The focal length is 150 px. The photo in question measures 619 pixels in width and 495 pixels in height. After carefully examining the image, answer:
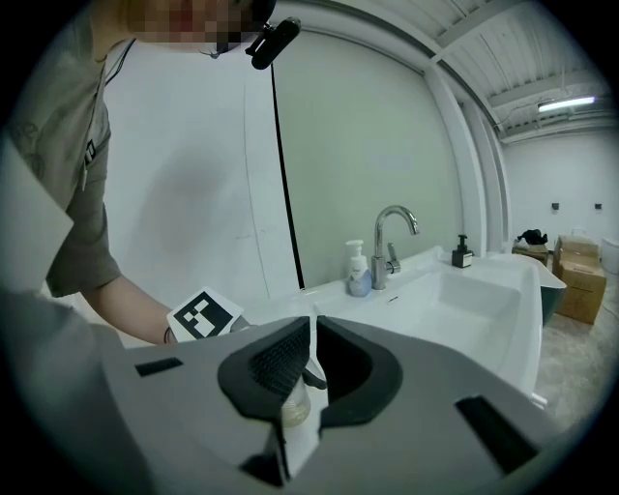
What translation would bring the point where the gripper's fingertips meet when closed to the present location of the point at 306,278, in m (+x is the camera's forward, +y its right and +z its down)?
(0.500, -0.020, 0.085)

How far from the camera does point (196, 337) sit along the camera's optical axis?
13.0 centimetres

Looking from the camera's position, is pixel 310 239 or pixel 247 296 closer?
pixel 247 296

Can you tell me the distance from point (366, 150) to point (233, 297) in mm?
852

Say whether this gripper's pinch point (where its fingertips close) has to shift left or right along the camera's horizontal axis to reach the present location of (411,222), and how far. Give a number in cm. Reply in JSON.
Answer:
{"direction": "right", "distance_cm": 24.5}

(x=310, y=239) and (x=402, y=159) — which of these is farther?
(x=402, y=159)

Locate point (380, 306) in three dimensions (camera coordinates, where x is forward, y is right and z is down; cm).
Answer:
(40.9, 20.9, 18.8)

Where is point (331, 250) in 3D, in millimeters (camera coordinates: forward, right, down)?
(630, 81, 21)

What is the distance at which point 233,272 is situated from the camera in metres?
0.382

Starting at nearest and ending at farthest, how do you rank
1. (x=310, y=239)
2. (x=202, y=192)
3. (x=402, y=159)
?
(x=202, y=192)
(x=310, y=239)
(x=402, y=159)

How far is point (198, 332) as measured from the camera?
135 millimetres

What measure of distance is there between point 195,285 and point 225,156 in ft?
1.255

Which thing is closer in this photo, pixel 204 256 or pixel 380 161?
pixel 204 256

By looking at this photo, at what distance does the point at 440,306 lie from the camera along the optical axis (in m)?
0.443

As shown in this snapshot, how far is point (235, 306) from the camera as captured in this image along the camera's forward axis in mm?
185

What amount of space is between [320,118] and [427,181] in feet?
2.630

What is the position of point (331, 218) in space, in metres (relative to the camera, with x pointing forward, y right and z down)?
(0.619, 0.080, -0.117)

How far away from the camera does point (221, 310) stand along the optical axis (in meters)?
0.168

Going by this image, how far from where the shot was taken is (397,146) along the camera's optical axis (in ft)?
2.306

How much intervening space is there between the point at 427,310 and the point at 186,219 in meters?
0.866

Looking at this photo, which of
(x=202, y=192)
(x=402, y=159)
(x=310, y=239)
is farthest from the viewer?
(x=402, y=159)

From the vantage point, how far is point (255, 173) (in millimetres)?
369

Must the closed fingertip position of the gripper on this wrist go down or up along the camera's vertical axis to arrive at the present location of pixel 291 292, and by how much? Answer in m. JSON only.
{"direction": "down", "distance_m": 0.089}

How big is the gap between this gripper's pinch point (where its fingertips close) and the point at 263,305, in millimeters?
339

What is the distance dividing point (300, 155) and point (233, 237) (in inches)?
17.15

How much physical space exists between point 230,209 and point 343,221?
1.491ft

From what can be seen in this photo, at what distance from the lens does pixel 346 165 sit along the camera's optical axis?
0.619 meters
